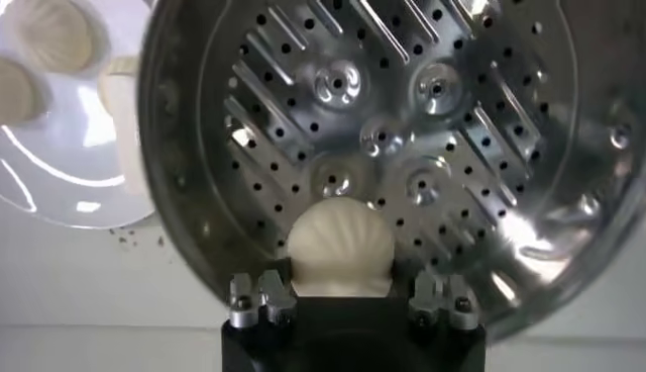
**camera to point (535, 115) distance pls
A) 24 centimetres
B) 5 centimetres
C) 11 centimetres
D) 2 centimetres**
A) 24 centimetres

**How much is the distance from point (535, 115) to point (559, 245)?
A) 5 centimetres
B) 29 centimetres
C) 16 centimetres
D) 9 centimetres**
D) 9 centimetres

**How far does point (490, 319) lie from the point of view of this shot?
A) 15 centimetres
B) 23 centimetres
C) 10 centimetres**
B) 23 centimetres

